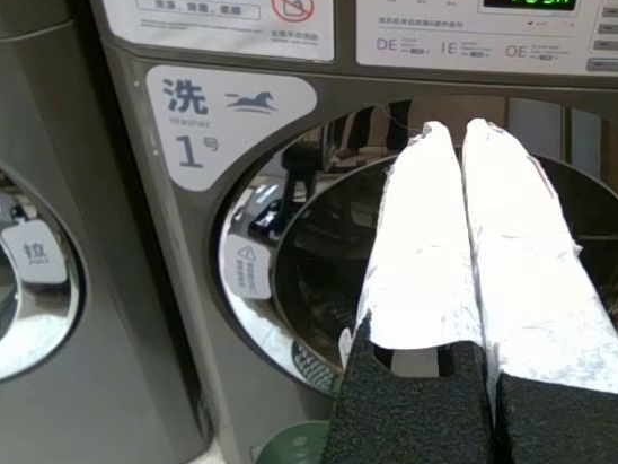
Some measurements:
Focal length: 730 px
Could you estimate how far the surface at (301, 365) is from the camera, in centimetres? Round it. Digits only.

93

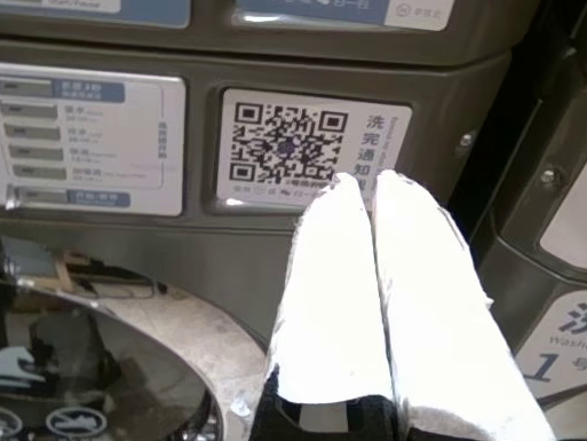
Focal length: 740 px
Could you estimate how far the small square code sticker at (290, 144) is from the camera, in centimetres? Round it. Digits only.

41

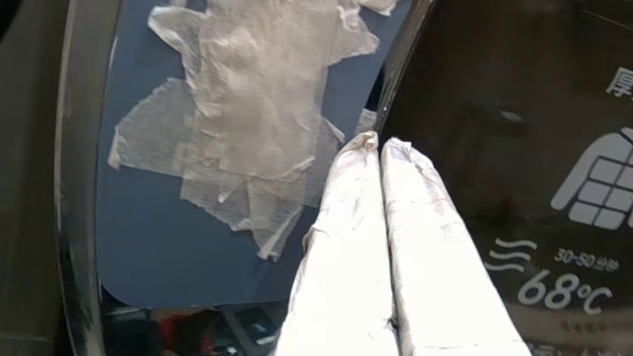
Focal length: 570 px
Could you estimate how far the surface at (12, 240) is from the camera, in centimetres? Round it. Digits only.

54

